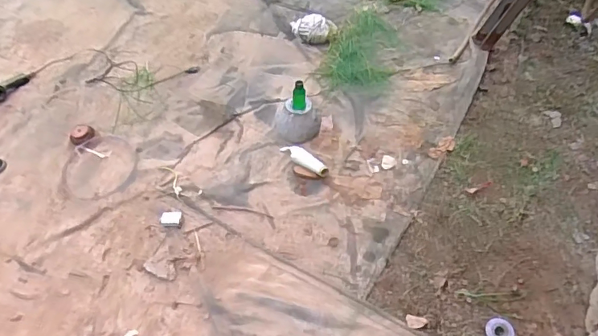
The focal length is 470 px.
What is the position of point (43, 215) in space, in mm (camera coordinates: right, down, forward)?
(-782, 144, 1448)

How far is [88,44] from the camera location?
1.82m

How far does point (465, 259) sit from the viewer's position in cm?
132.9

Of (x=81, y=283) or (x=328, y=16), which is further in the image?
(x=328, y=16)

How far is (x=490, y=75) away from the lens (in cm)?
171.7

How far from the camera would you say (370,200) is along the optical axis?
4.763 feet

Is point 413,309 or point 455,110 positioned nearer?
point 413,309

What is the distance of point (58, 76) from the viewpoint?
1710mm

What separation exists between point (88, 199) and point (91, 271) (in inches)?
9.55

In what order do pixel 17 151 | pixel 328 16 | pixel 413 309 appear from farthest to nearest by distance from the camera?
pixel 328 16 > pixel 17 151 > pixel 413 309

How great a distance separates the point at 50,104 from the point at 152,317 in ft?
2.85

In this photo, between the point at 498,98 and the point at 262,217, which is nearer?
the point at 262,217

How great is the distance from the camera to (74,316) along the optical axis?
126.3 cm

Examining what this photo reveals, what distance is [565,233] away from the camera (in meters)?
1.38

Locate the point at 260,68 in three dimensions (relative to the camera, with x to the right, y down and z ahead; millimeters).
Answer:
(-144, -366, 1746)

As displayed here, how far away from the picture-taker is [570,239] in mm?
1359

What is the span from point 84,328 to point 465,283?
40.20 inches

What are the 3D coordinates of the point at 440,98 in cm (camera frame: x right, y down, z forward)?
(50.1, -24.5, 167.4)

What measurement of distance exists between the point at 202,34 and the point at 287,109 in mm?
585

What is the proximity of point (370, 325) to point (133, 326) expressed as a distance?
62.0cm

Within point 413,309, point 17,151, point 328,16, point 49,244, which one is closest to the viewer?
point 413,309

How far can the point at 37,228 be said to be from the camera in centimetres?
142.0

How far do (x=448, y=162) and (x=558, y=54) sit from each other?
2.291ft
